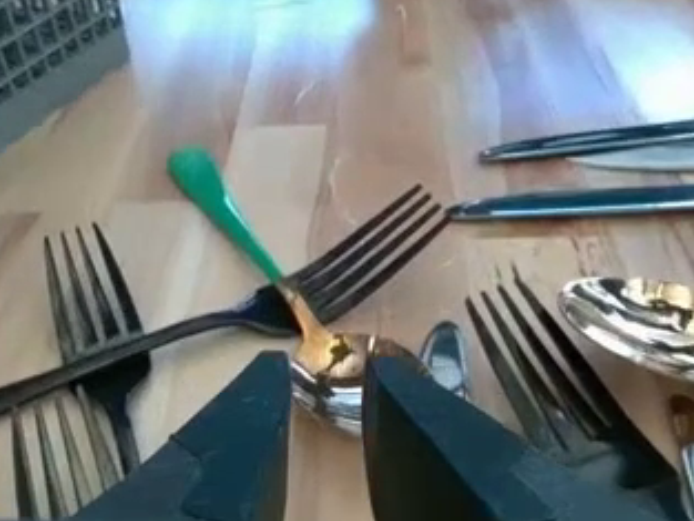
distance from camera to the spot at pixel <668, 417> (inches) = 7.6
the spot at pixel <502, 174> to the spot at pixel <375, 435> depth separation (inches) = 7.3
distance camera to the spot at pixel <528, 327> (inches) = 8.6
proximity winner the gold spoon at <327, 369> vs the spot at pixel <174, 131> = gold spoon at <327, 369>
